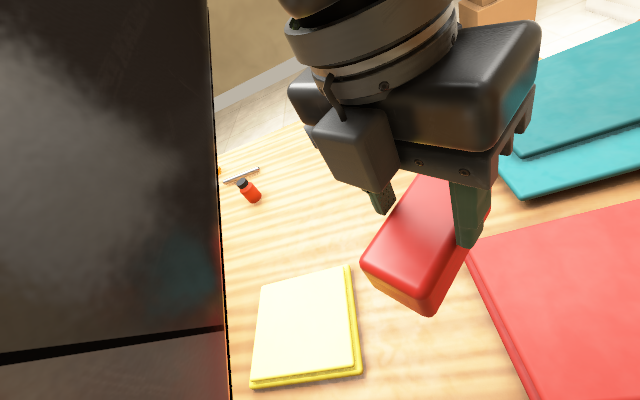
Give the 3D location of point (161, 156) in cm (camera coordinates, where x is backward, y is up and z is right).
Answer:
(-3.4, 0.5, -2.0)

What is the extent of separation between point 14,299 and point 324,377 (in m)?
0.566

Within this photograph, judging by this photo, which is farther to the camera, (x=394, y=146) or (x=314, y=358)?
(x=314, y=358)

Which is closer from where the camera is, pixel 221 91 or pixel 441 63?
pixel 441 63

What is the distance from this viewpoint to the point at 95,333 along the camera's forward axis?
2.1cm

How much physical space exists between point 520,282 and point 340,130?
48.1 centimetres

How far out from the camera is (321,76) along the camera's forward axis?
11.6 centimetres

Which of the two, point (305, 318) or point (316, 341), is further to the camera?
point (305, 318)

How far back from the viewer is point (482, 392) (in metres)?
0.398

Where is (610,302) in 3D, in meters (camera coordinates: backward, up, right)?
(-0.376, -0.145, 0.410)

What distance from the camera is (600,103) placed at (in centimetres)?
56.3

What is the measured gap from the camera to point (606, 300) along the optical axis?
37.9 centimetres

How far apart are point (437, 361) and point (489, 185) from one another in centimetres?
45.1

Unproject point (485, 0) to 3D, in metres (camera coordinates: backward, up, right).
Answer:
(-2.145, 1.607, 1.333)

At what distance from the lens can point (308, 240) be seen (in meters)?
0.732

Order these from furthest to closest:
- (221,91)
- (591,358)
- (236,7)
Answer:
(221,91) > (236,7) > (591,358)

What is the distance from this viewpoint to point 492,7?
84.71 inches

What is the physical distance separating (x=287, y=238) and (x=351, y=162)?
67.0 centimetres

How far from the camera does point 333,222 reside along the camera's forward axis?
736 millimetres

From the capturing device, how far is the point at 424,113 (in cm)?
10.1

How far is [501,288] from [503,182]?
0.885ft

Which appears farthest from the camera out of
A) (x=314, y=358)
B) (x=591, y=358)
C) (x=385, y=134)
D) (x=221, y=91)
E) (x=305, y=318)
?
(x=221, y=91)

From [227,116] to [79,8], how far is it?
14.108 ft
